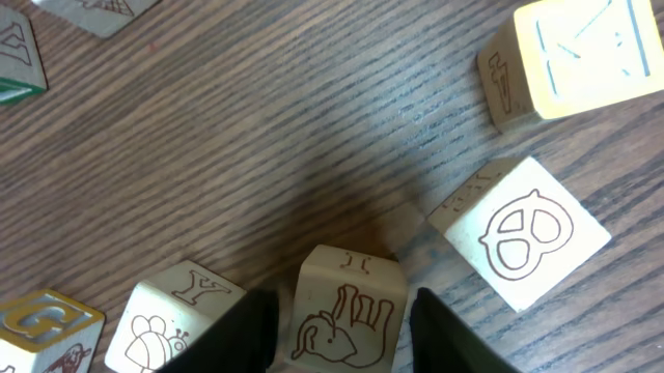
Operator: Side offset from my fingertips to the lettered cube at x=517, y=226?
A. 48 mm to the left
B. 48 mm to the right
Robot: B
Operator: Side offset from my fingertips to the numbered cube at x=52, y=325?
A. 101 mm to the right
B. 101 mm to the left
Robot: B
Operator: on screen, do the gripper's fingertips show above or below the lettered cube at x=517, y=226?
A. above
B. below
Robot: B
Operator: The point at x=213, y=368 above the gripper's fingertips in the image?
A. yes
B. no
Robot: B
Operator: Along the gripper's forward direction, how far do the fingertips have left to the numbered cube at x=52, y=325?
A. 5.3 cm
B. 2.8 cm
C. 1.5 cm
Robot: C
